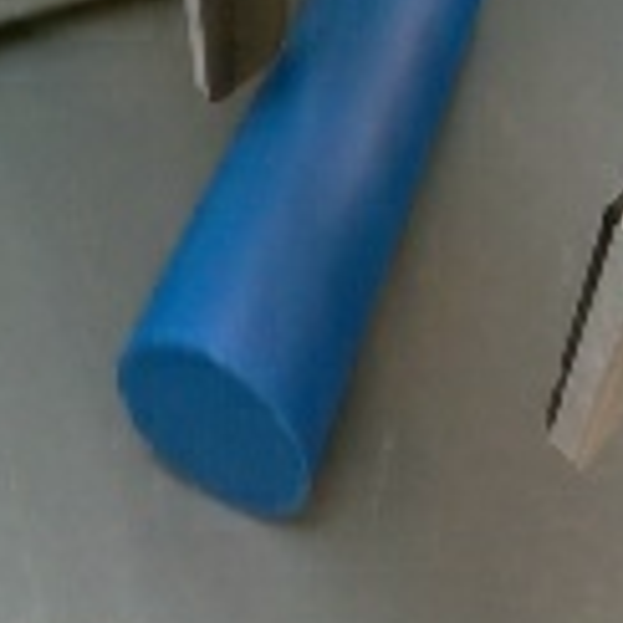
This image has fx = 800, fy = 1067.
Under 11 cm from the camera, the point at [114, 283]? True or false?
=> False
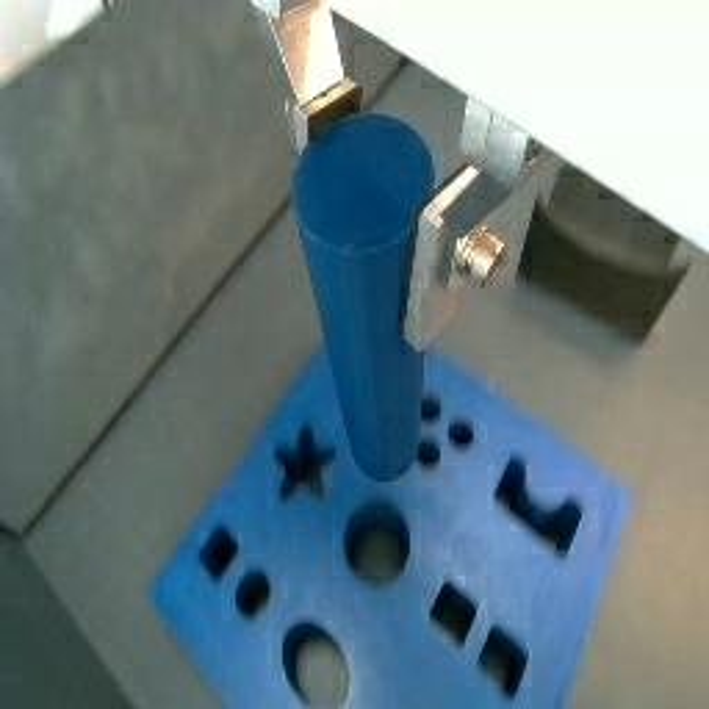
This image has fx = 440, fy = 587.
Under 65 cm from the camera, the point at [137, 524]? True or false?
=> True
